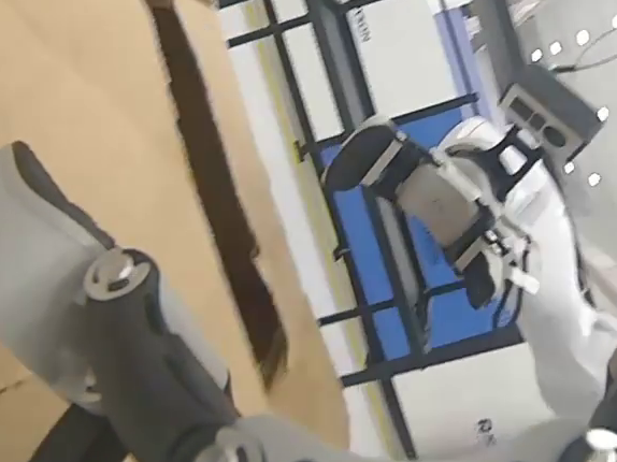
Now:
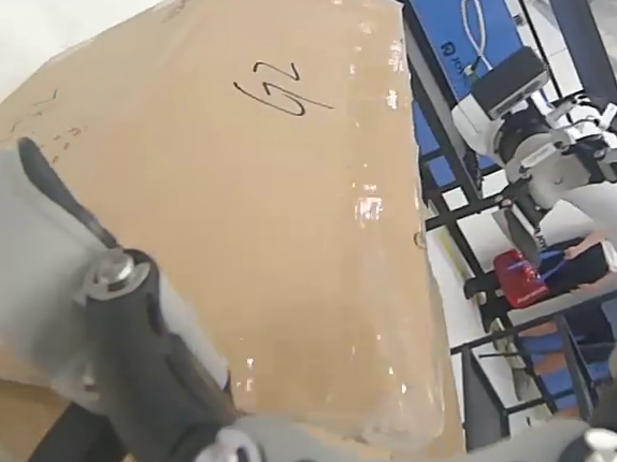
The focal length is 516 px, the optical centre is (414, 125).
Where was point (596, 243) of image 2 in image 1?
hidden
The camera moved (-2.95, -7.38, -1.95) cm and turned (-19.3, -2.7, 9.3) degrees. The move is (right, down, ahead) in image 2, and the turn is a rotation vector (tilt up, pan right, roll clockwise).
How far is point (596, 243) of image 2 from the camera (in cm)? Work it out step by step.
Match in image 1: hidden, so can't triangulate
Depth by eye: about 355.9 cm
